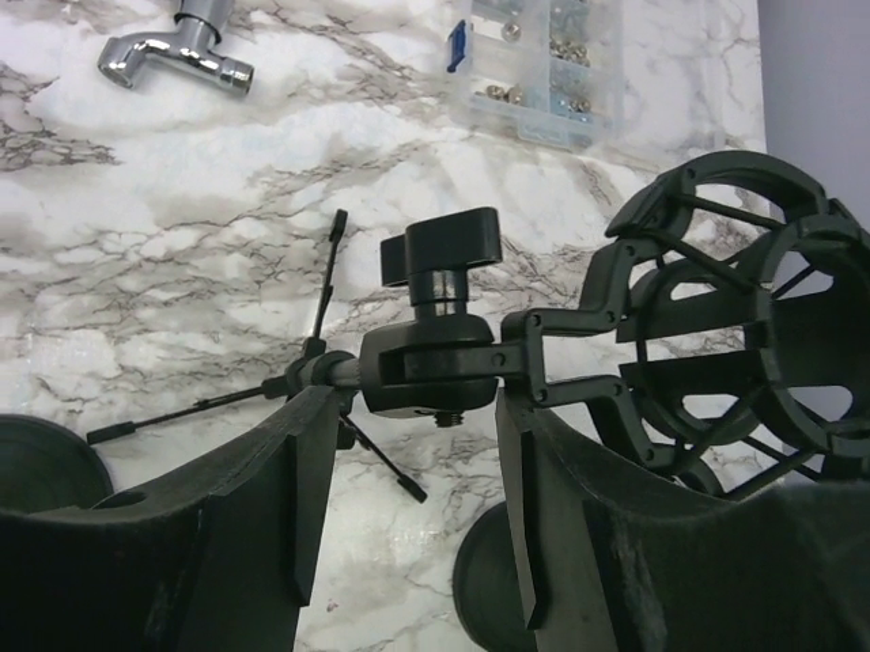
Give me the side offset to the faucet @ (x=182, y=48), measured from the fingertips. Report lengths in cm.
Left 14.6 cm.

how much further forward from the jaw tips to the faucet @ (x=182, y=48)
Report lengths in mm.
255 mm.

